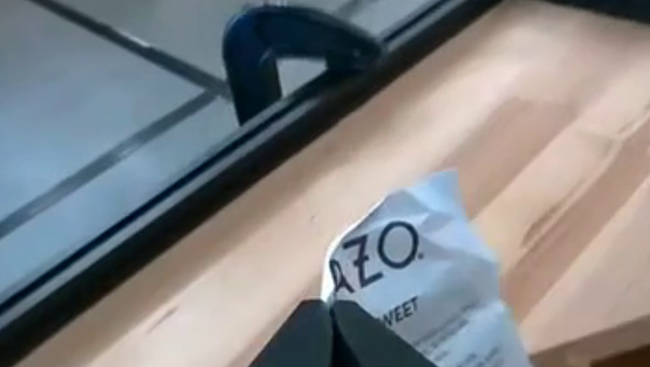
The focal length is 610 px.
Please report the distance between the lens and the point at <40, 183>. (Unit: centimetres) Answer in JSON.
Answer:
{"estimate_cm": 180.9}
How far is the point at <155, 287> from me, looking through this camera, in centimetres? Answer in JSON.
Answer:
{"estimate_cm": 26.0}
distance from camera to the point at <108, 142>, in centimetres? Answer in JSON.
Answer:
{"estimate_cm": 193.3}
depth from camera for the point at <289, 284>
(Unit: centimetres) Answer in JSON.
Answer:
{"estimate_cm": 25.3}
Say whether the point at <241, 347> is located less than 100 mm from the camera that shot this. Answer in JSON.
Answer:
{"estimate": false}
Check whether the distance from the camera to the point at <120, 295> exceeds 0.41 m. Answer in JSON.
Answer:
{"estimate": false}
